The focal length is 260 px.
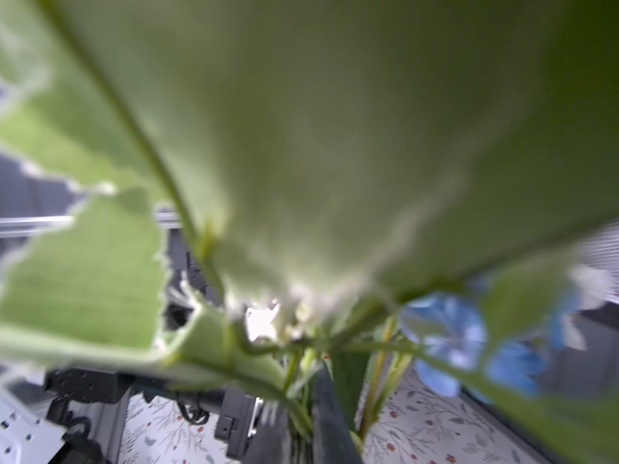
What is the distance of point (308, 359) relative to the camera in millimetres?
87

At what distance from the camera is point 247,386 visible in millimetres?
76

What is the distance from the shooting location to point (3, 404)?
1.001 ft

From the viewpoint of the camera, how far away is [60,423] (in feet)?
1.12

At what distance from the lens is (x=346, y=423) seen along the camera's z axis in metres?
0.07

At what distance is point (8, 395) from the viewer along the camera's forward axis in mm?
311

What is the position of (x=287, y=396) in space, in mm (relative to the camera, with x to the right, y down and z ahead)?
(-6, 43, 74)

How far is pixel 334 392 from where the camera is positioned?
0.08 m

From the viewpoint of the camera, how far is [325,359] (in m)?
0.09

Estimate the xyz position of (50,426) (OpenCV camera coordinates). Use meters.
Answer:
(-0.330, 0.232, 0.329)

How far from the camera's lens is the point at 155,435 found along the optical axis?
51.4 centimetres

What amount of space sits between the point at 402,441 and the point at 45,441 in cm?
57.0

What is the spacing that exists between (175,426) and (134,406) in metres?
0.12

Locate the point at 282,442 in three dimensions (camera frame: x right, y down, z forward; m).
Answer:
(-0.006, 0.045, 0.060)
